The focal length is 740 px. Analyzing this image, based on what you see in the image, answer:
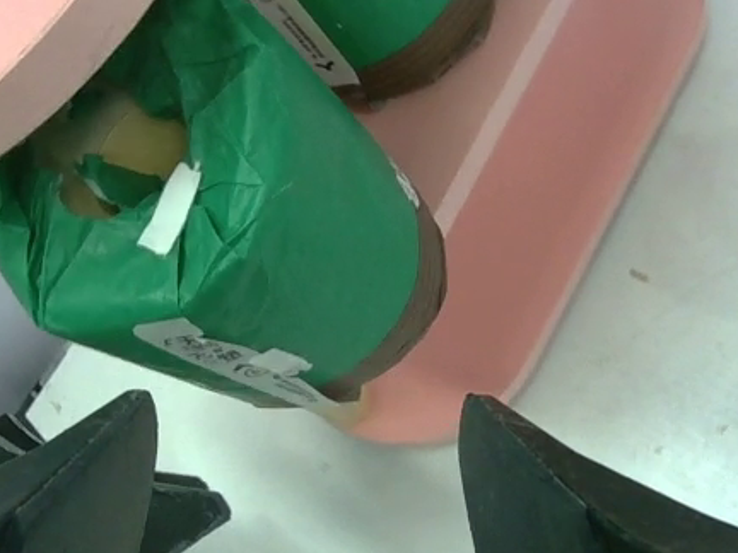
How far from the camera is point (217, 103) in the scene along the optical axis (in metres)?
0.197

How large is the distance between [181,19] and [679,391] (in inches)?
13.14

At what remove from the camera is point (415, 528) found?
0.447 m

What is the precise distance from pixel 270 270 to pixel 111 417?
3.22 inches

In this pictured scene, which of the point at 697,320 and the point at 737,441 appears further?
the point at 697,320

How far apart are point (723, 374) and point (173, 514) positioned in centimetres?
29.7

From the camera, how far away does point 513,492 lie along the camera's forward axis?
110 mm

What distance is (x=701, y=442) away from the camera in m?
0.400

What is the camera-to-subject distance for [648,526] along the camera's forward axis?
0.081 metres

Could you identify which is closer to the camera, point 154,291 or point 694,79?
point 154,291

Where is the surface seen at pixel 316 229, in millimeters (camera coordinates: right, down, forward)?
(-15, -13, 206)

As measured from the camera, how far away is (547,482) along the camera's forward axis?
0.096 m

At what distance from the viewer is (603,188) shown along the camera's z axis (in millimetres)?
456

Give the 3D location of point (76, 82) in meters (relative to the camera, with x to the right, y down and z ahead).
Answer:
(-0.068, -0.045, 0.171)

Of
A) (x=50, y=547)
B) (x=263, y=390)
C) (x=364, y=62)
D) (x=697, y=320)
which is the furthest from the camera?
(x=697, y=320)

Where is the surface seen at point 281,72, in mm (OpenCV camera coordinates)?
(-24, -54, 198)

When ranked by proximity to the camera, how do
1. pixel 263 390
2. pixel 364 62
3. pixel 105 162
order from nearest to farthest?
pixel 105 162, pixel 263 390, pixel 364 62

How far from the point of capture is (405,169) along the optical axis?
31.2 centimetres

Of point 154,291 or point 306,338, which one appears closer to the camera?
point 154,291

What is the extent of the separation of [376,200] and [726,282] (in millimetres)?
277

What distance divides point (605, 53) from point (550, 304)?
6.83 inches

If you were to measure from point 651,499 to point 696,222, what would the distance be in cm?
39.3

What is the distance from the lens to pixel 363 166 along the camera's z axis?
234 millimetres
